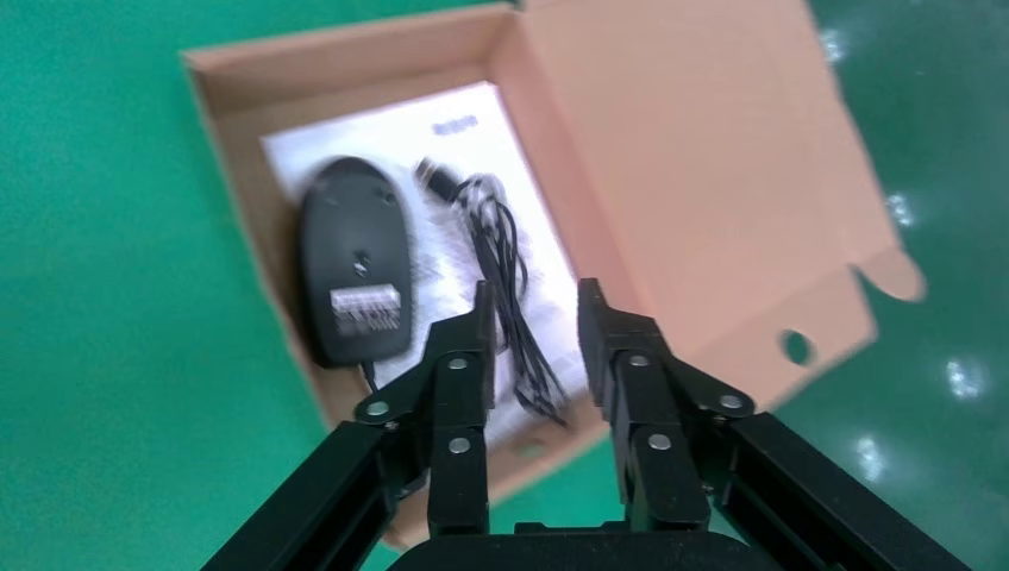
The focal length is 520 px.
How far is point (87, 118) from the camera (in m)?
0.256
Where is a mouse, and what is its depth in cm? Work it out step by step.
Position in the image: (351, 220)
Edge pixels: (343, 157), (367, 362)
Apparent size = √((367 − 343)² + (362 − 157)²) = 206 px
Physical size ≈ 11.4 cm
Depth = focal length × physical size ÷ apparent size = 520 × 11.4 ÷ 206 = 28.8 cm
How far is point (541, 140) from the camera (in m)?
0.325
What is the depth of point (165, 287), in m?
0.258
